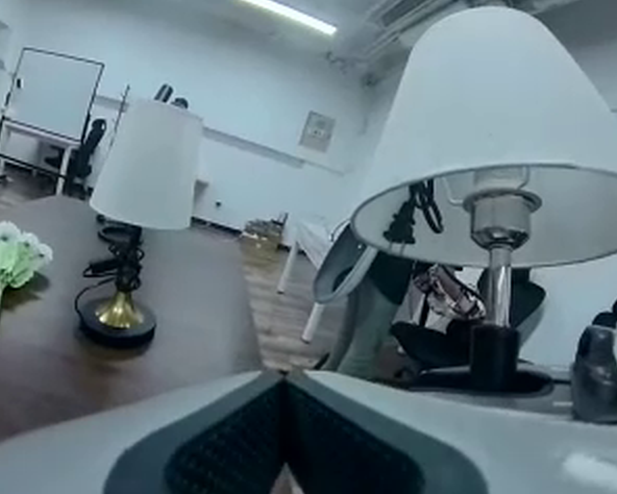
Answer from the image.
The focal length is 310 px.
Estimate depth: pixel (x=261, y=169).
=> 397.8 cm.
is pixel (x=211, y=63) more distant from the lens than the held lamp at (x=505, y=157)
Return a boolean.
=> True
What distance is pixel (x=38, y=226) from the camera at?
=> 67.1 cm.
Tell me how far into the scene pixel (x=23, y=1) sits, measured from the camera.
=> 244.8 cm.
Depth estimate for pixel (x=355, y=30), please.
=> 310.2 cm.
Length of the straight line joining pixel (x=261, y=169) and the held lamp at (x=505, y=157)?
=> 403.3 cm.
